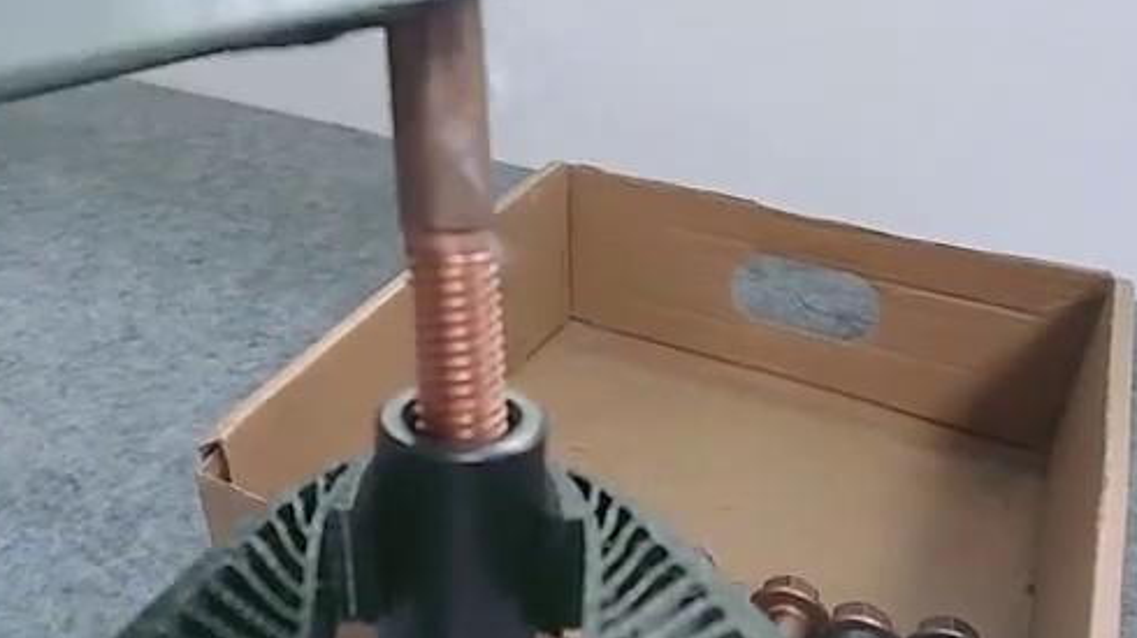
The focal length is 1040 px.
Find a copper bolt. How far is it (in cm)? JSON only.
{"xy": [799, 611], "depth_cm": 25.7}
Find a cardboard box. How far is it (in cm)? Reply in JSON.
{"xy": [927, 462], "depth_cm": 35.2}
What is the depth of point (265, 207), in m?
0.520
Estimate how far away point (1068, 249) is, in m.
0.440
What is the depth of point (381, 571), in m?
0.116
